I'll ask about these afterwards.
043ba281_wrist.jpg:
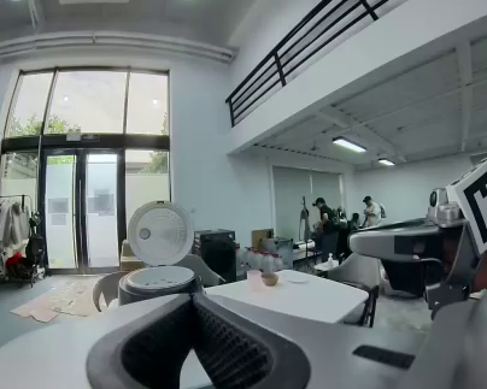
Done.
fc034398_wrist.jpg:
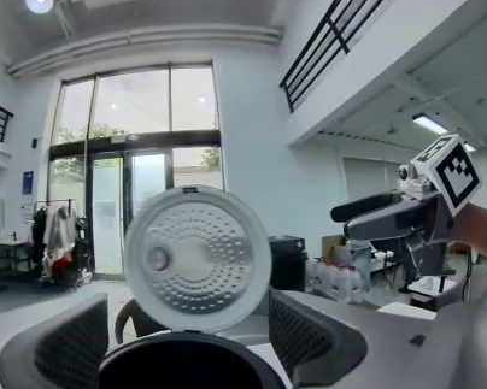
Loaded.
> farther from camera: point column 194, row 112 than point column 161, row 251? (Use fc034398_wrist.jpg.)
yes
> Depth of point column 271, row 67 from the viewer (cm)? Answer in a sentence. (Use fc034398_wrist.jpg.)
Point column 271, row 67 is at a depth of 434 cm.
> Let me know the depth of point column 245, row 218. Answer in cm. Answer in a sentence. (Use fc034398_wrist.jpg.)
The image puts point column 245, row 218 at a depth of 31 cm.
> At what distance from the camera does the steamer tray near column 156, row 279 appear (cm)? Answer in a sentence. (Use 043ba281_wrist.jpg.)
In camera coordinates, the steamer tray near column 156, row 279 has a depth of 53 cm.
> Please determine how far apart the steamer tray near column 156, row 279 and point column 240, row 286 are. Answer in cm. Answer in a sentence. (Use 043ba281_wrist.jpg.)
The direct distance between the steamer tray near column 156, row 279 and point column 240, row 286 works out to 73 cm.
